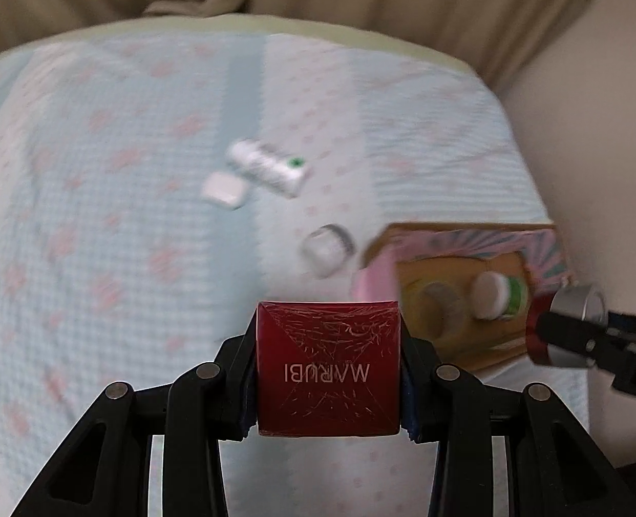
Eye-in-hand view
how far away is the spot at pixel (418, 267) from the camera in this shot
[A] 42 cm
[B] 61 cm
Answer: [A] 42 cm
distance camera the spot at pixel (420, 297)
[A] 41 cm
[B] 20 cm
Answer: [A] 41 cm
What's the distance to the spot at pixel (167, 284) from the camera position?
[A] 35 cm
[B] 21 cm
Answer: [A] 35 cm
